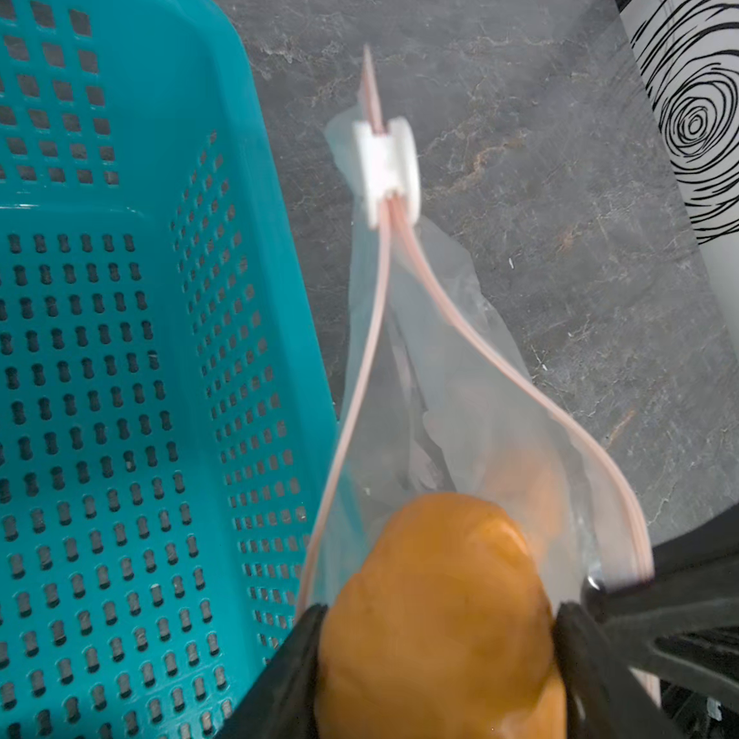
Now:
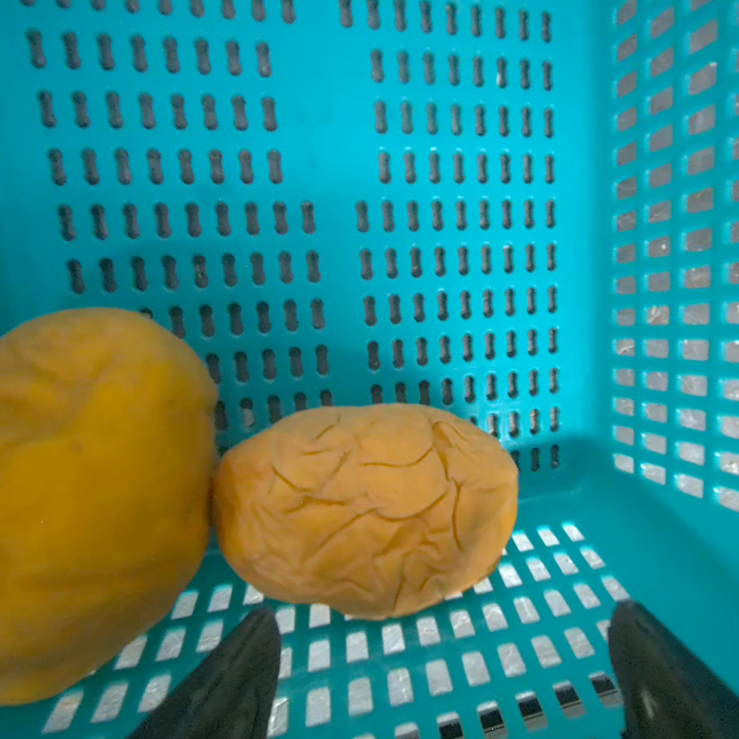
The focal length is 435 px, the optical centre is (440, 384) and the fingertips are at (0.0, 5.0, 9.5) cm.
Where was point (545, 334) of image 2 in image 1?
[197, 611]
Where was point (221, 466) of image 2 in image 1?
out of view
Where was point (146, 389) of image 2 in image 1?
out of view
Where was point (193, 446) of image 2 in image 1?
out of view
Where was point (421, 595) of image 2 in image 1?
out of view
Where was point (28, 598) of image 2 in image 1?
out of view
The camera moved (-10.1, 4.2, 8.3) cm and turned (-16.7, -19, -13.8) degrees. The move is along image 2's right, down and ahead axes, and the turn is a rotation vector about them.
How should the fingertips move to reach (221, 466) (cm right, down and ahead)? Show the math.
Same point in image 1: out of view, so can't triangulate
Depth by eye ≈ 11.8 cm
Right of the camera = (x − centre x) × depth / focal length = (221 − 440) × 11.8 / 435 = -5.9 cm
Down from the camera = (y − centre y) × depth / focal length = (466 − 384) × 11.8 / 435 = 2.2 cm
Offset = (right, down, depth) − fingertips = (-5.9, 2.2, 11.8) − (0.0, 5.0, 9.5) = (-5.9, -2.8, 2.3) cm
Between the fingers? no
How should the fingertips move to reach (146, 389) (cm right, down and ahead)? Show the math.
Same point in image 1: out of view, so can't triangulate
Depth by eye ≈ 10.4 cm
Right of the camera = (x − centre x) × depth / focal length = (146 − 440) × 10.4 / 435 = -7.0 cm
Down from the camera = (y − centre y) × depth / focal length = (389 − 384) × 10.4 / 435 = 0.1 cm
Offset = (right, down, depth) − fingertips = (-7.0, 0.1, 10.4) − (0.0, 5.0, 9.5) = (-7.0, -4.9, 0.9) cm
Between the fingers? no
